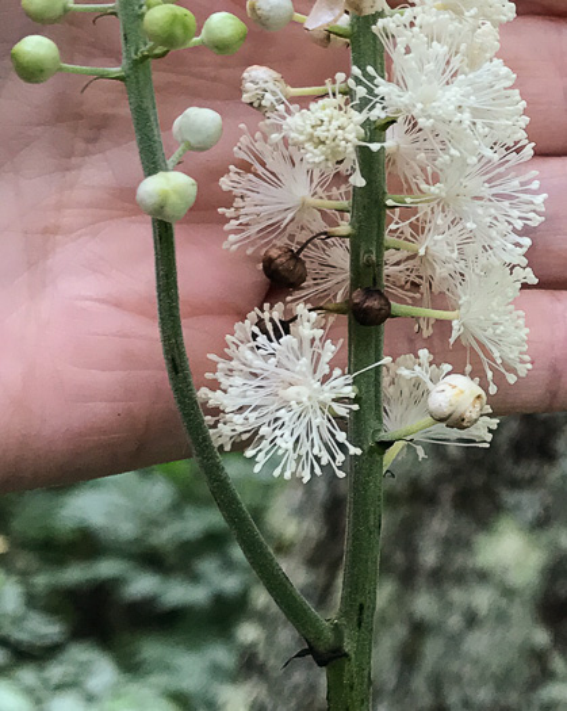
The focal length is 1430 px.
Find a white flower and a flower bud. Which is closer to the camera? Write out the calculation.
White flower: at (443, 85), depth ≈ 17.5 cm
Flower bud: at (167, 195), depth ≈ 15.3 cm
Depths: 15.3 < 17.5
Closer to the camera: flower bud
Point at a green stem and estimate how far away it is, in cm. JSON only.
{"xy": [422, 313], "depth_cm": 18.2}
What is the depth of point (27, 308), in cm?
21.0
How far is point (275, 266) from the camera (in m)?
0.184
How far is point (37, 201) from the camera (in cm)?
21.4
